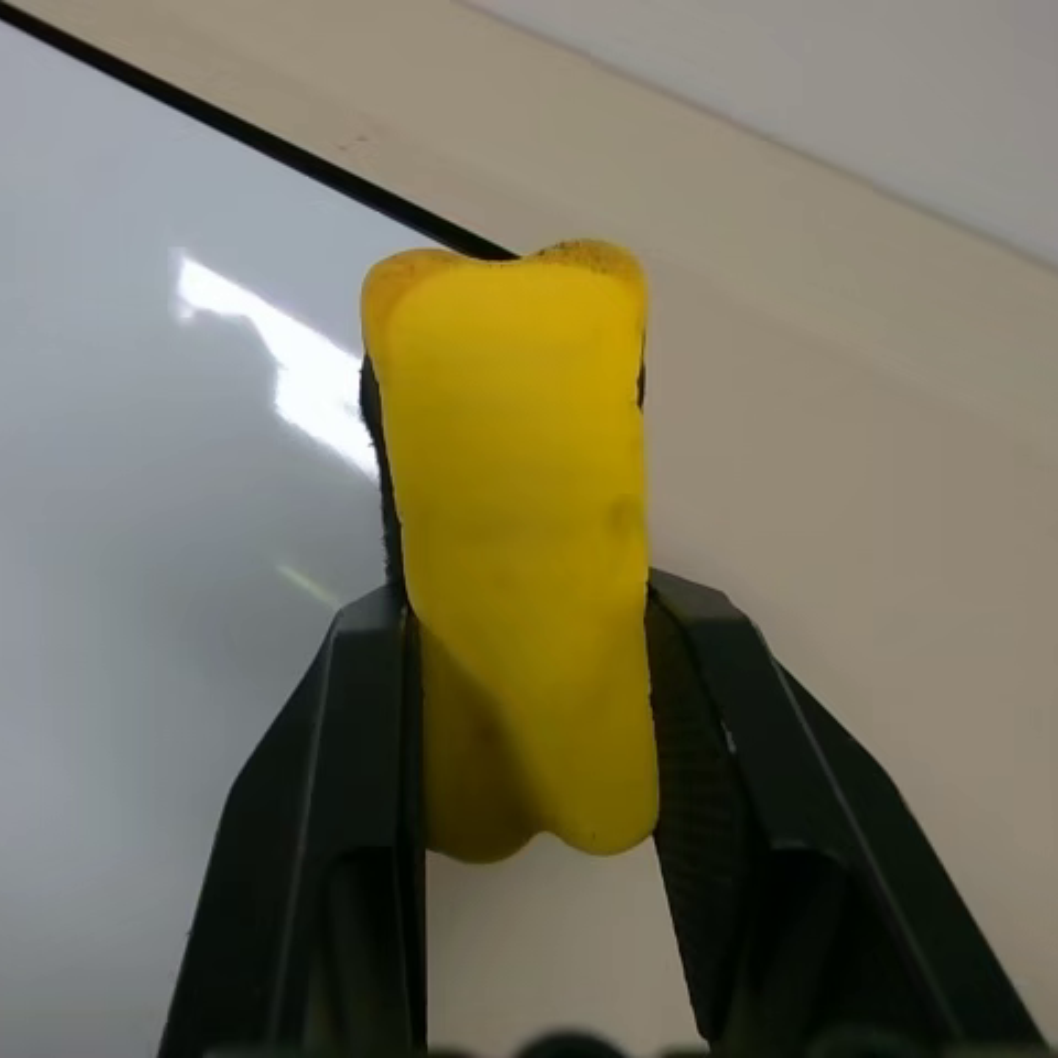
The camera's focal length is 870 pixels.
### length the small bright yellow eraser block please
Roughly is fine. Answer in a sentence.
That's around 0.05 m.

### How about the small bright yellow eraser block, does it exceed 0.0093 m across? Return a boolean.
True

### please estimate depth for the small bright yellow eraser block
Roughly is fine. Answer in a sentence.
I'd estimate 0.08 m.

